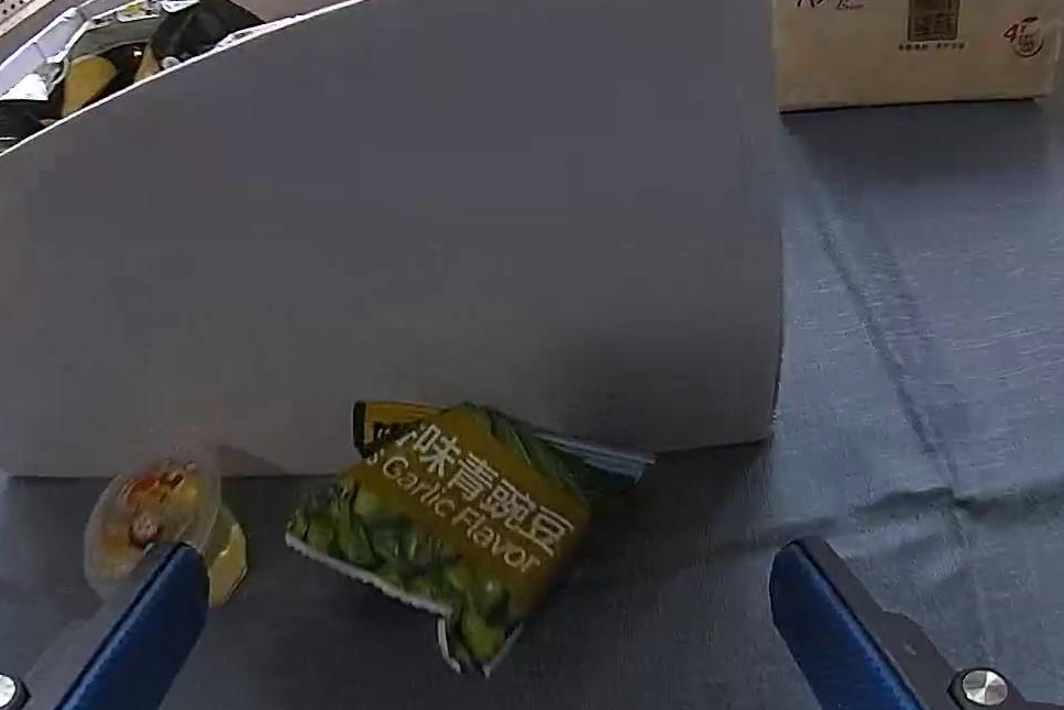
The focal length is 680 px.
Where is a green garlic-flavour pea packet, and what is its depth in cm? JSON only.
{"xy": [461, 515], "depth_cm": 13.2}
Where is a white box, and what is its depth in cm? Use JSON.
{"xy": [497, 183], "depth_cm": 10.4}
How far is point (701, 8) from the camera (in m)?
0.079
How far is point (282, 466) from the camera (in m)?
0.185
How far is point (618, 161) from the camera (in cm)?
9.9
